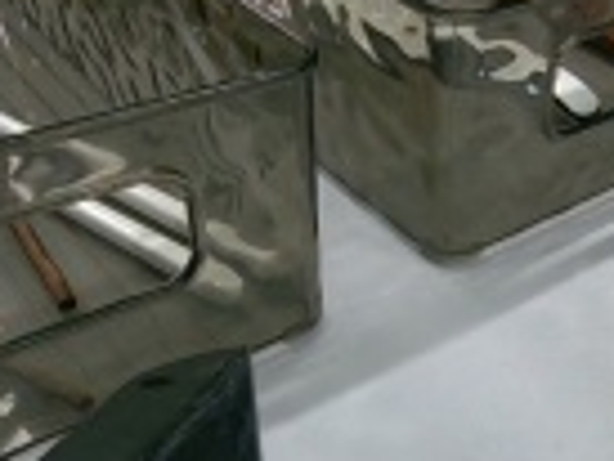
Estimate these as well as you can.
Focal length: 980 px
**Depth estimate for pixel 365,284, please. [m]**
I'd say 0.28 meters.

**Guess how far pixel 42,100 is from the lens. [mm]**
Its depth is about 361 millimeters.

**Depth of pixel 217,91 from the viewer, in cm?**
21 centimeters from the camera.

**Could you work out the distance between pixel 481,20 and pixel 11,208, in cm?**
11 centimeters

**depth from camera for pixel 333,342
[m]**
I'd say 0.26 meters.

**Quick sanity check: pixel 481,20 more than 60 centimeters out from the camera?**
no

